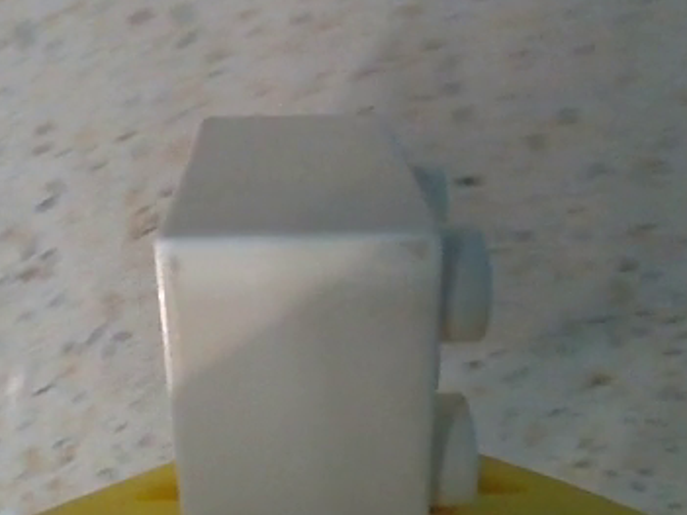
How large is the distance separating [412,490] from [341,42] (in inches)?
3.56

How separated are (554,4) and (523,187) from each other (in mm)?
33

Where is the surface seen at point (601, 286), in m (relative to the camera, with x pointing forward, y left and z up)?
(0.149, -0.049, -0.005)

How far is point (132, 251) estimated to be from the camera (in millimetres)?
136

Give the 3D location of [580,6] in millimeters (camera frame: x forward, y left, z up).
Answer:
(137, -43, 45)

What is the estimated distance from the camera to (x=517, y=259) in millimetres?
145

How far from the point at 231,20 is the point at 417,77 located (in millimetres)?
34

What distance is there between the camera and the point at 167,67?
13.1 cm

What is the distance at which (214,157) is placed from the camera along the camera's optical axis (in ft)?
0.231

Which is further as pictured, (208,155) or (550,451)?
(550,451)

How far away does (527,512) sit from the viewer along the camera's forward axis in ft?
0.246

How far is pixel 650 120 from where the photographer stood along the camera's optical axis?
143 millimetres

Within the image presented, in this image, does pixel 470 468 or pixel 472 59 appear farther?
pixel 472 59

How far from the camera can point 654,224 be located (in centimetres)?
14.7

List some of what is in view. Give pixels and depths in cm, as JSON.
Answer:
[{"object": "cream brick", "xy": [302, 374], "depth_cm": 5.8}]

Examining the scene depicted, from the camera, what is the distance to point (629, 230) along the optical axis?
5.78 inches

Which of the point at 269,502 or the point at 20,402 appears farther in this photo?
the point at 20,402
